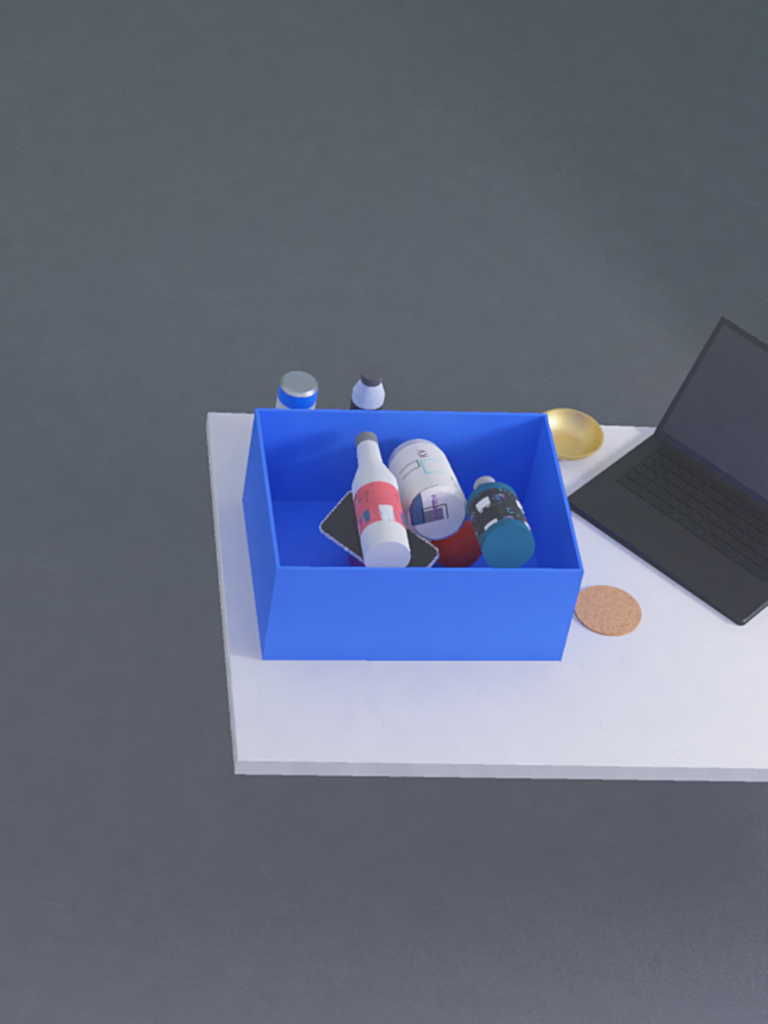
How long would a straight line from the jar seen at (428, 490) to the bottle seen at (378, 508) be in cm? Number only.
8
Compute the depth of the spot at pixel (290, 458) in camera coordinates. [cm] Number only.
412
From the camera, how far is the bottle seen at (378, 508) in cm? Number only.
394
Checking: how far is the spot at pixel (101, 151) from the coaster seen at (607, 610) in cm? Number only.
213
